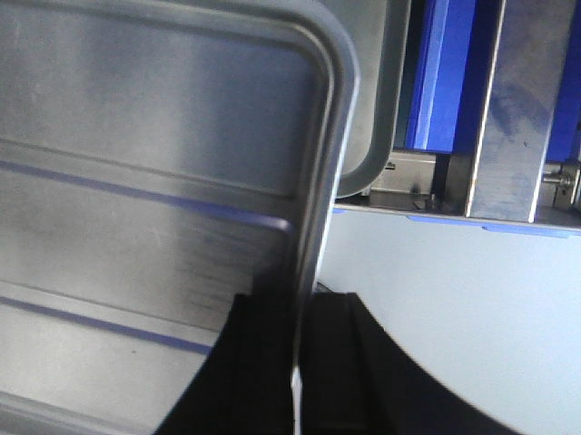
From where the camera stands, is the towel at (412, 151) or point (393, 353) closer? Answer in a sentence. The camera can't see the towel from here.
Measure how far point (515, 164) and the silver tray at (136, 163) are from each other. Answer in inches. Answer in a sentence. Measured in 3D, the distance from point (515, 164) to the silver tray at (136, 163) is 7.9 inches.
Guess how far point (271, 295) is from the lens. Answer in inches. Answer in a sentence. Seen from the camera, point (271, 295) lies at a depth of 4.2 inches.
